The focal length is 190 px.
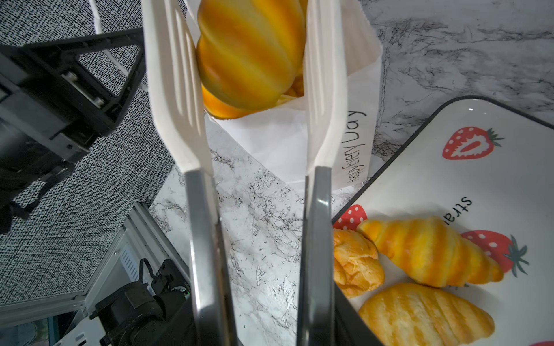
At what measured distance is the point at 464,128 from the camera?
29.0 centimetres

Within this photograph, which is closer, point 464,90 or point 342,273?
point 342,273

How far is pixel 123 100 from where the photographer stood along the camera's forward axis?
0.542 ft

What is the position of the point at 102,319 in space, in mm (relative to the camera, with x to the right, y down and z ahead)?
(-249, 210, 288)

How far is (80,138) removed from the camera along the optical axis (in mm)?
138

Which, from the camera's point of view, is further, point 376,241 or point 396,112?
point 396,112

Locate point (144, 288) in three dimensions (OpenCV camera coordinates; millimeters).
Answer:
(-217, 195, 335)

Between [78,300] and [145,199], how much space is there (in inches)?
12.12

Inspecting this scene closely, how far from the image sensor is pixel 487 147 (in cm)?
27.3

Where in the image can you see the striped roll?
(251, 53)

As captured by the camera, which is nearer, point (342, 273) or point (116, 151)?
point (342, 273)

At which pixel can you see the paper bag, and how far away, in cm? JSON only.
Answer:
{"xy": [282, 141], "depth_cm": 16.1}

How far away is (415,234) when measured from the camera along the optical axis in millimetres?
246

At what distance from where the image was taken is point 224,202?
44.5cm

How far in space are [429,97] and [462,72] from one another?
2.30 inches

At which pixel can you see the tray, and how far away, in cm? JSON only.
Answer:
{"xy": [449, 186], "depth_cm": 28.0}

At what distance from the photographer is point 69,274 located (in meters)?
0.523

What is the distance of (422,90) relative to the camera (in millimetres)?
335

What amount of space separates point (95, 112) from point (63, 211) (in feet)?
1.607

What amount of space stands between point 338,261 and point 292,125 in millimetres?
216
